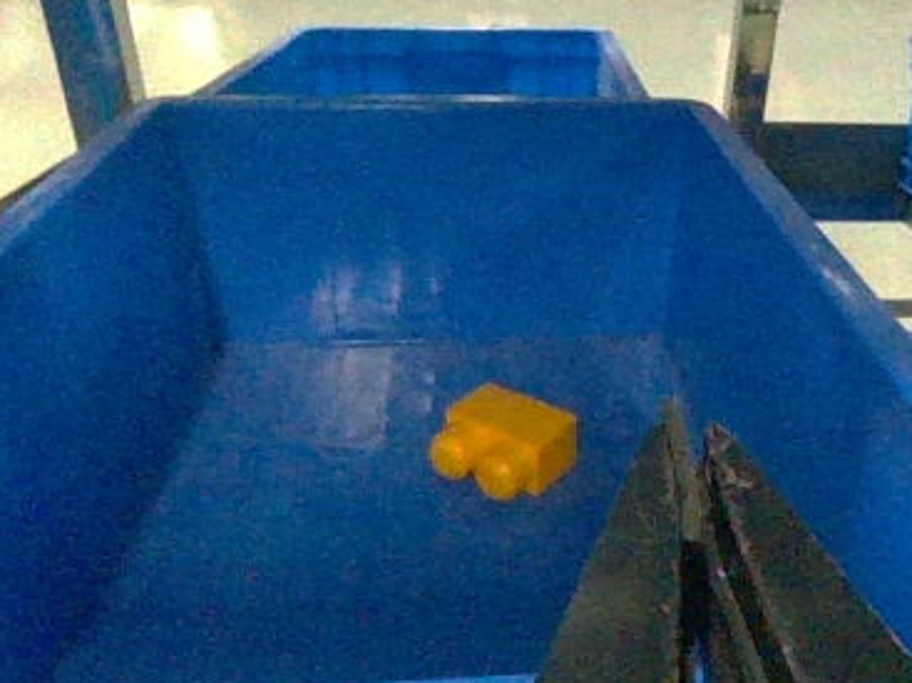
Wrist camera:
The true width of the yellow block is 2.7 inches.
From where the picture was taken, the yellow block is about 20.8 inches away.
